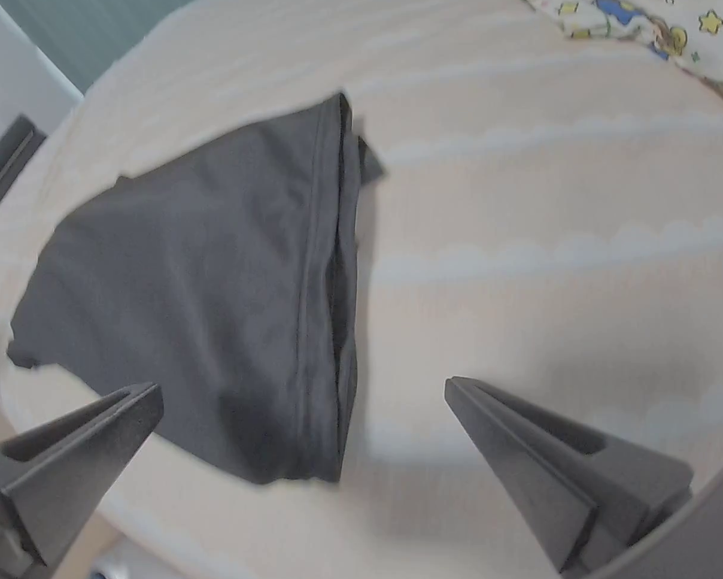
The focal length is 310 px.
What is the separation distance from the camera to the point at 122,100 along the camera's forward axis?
1.368 ft

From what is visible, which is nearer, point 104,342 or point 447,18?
point 104,342

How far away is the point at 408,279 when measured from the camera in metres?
0.148

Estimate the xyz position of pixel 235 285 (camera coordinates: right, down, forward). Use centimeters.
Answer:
(-5.9, -0.1, 13.9)

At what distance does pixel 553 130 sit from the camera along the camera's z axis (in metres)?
0.157

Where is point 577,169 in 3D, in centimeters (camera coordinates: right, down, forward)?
(11.9, -5.8, 14.5)

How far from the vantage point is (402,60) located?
214mm

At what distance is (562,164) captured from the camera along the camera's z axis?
14.9cm

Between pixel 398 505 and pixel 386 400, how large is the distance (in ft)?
0.136

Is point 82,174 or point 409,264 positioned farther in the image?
point 82,174

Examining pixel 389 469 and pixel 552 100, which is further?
pixel 552 100

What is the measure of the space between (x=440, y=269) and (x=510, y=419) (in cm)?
8.4

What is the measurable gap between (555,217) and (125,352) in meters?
0.229

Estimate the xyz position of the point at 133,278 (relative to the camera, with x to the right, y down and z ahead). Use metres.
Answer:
(-0.131, -0.002, 0.149)

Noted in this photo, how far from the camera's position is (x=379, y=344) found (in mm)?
139

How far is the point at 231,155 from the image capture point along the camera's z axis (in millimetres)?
166

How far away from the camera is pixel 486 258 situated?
0.142 meters

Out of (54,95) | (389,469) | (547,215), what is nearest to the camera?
(389,469)

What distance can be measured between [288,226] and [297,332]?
51 mm

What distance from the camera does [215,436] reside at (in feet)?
0.420

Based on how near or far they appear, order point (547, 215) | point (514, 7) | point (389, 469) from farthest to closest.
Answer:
point (514, 7) > point (547, 215) > point (389, 469)

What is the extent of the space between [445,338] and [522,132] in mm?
128

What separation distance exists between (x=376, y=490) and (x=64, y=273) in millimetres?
256
